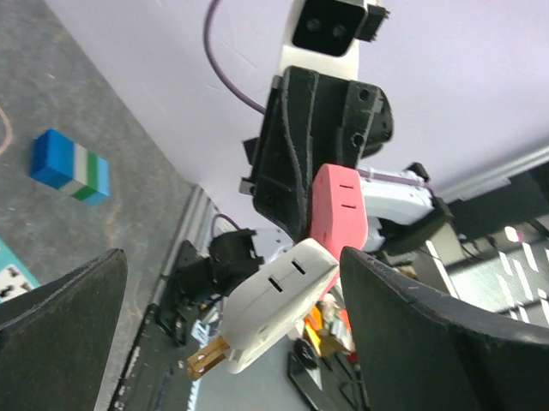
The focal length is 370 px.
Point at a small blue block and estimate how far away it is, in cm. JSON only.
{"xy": [70, 167], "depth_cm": 47.4}
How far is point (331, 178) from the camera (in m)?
0.180
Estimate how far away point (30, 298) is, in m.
0.091
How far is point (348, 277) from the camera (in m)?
0.135
